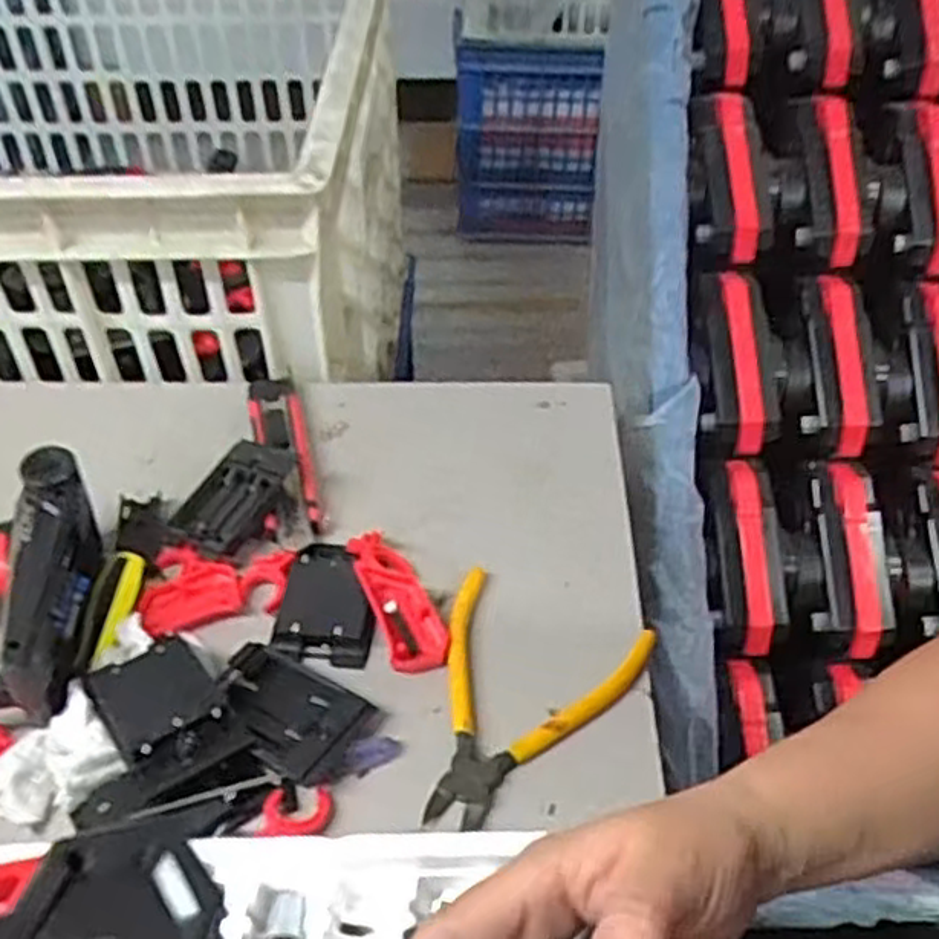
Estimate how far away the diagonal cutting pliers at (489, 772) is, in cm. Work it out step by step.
Opposite edges: (422, 824), (655, 633)
Real span across the line of sight ≈ 15.0 cm
Span in pixels = sqrt((655 - 422)^2 + (824 - 633)^2) = 301 px
Focal length ≈ 970 px
Distance = focal length * real span / span in pixels = 970 * 15.0 / 301 = 48.3 cm
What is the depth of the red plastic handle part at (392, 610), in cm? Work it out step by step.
Opposite edges: (373, 532), (428, 671)
Real span across the line of sight ≈ 8.2 cm
Span in pixels = sqrt((428 - 373)^2 + (671 - 532)^2) = 149 px
Distance = focal length * real span / span in pixels = 970 * 8.2 / 149 = 53.4 cm
